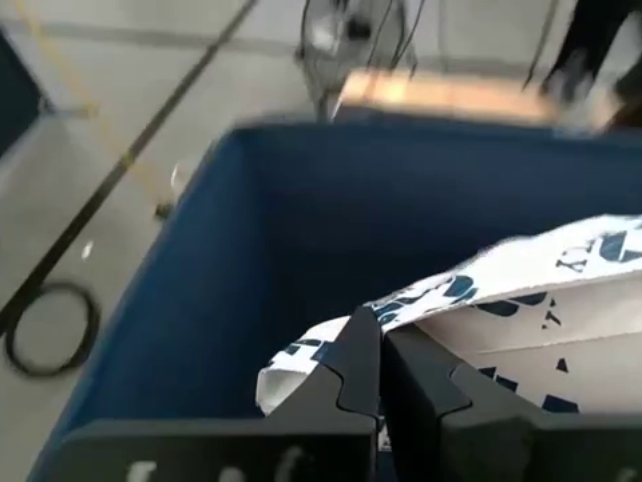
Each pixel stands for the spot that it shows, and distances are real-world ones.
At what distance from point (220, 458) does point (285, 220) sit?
23.2cm

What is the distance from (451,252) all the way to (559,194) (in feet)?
0.219

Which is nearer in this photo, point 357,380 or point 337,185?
point 357,380

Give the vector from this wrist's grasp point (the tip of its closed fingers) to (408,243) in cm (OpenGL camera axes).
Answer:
(4.0, 1.9, -15.3)

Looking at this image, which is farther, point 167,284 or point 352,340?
point 167,284

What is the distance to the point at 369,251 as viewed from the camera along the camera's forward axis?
0.271 m

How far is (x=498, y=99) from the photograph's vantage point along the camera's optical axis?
26.79 inches

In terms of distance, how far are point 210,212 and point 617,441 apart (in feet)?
0.647

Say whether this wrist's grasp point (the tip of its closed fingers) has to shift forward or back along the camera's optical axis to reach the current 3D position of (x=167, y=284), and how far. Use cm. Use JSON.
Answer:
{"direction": "forward", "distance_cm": 7.6}

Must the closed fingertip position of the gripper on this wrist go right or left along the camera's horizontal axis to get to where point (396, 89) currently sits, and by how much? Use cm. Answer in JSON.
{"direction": "right", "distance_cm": 11.4}

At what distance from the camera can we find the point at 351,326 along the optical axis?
0.306ft

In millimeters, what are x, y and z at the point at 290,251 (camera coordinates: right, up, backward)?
(-19, -7, -280)

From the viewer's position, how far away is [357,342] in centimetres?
8.3

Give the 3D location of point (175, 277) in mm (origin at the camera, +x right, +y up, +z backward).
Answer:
(-63, -16, -189)

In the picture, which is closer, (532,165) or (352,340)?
(352,340)

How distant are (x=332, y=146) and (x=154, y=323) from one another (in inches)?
4.94

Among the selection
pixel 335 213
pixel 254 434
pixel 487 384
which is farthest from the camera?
pixel 335 213

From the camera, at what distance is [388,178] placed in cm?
23.8

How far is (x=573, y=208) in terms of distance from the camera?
0.745 ft

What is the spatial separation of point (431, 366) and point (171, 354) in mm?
146

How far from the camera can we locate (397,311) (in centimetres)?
10.0

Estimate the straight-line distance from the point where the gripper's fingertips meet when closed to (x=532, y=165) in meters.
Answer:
0.156

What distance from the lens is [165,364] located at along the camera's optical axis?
0.184 meters

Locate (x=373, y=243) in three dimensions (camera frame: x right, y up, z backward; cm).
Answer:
(3.3, -0.1, -26.6)

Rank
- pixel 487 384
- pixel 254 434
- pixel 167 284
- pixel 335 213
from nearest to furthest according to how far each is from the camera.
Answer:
1. pixel 254 434
2. pixel 487 384
3. pixel 167 284
4. pixel 335 213

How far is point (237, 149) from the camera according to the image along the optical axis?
0.762 feet

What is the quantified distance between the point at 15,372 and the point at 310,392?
1.574m
